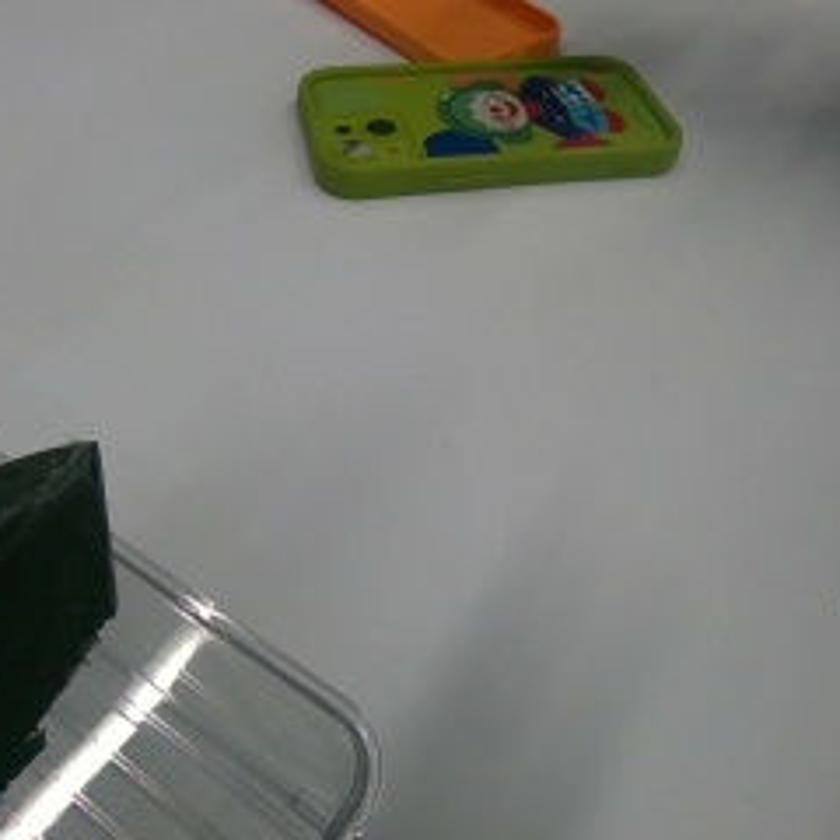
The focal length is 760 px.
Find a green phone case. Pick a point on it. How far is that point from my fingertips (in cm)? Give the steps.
Where the fingertips would meet: pixel (481, 463), depth ~ 11.2 cm
Green phone case: pixel (530, 120), depth ~ 30.3 cm
Forward = object depth - fingertip depth = 30.3 - 11.2 = 19.1 cm
Right of the fingertips ~ 3.8 cm
Down from the fingertips ~ -12.6 cm
Straight-line distance = sqrt(forward**2 + right**2 + down**2) = sqrt(19.1**2 + 3.8**2 + (-12.6)**2) = 23.2 cm
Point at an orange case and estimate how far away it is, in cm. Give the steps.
Pixel: (421, 36)
Edge pixels: (369, 31), (558, 31)
Size in pixels = 558 - 369 = 189 px
True size ~ 9.3 cm
Distance from the camera = focal length * true size / size in pixels = 760 * 9.3 / 189 = 37.4 cm
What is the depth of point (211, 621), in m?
0.18
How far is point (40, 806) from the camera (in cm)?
15.1
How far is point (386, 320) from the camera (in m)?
0.24
